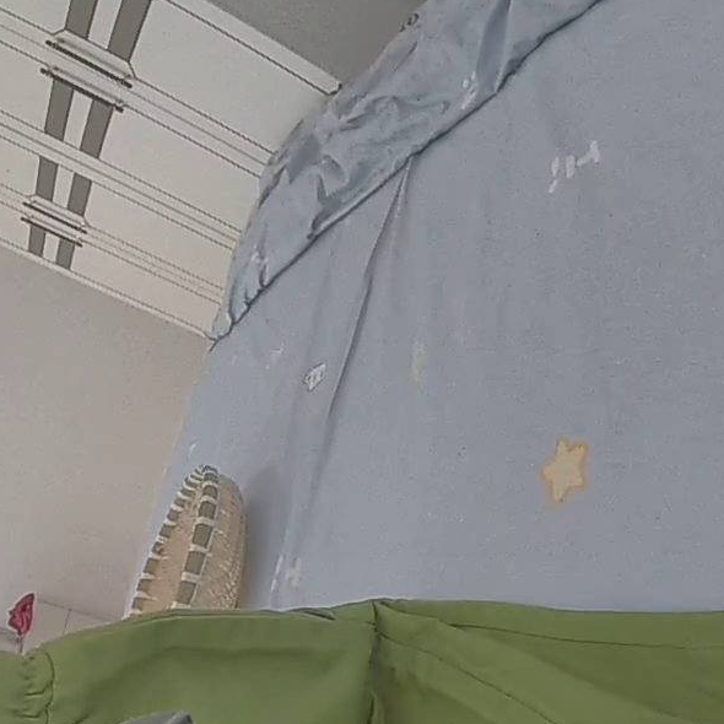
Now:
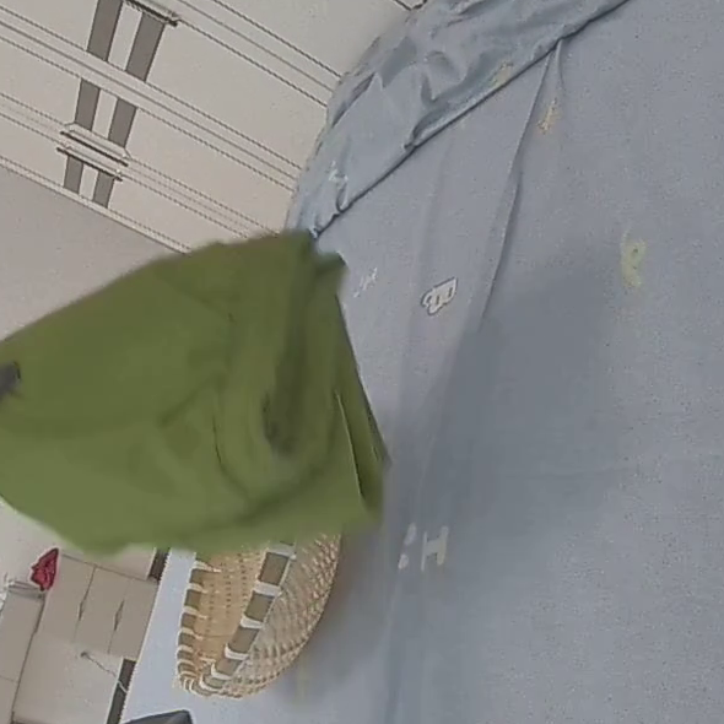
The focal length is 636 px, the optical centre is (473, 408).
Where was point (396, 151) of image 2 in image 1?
[301, 240]
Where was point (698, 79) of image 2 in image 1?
[476, 211]
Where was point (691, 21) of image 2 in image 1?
[485, 155]
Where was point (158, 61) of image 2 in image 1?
[109, 142]
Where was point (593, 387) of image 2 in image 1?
[384, 457]
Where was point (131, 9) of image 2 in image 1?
[82, 96]
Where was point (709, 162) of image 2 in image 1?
[468, 286]
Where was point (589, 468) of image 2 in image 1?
[375, 516]
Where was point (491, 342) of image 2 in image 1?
[338, 419]
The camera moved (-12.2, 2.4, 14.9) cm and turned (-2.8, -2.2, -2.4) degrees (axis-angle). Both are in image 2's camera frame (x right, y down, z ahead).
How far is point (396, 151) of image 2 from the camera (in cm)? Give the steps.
Match in image 1: (301, 240)
Lens distortion: too large to triangulate
Estimated depth ≈ 84.2 cm
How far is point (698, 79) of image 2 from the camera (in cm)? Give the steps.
Match in image 1: (476, 211)
Lens distortion: too large to triangulate
Estimated depth ≈ 39.1 cm
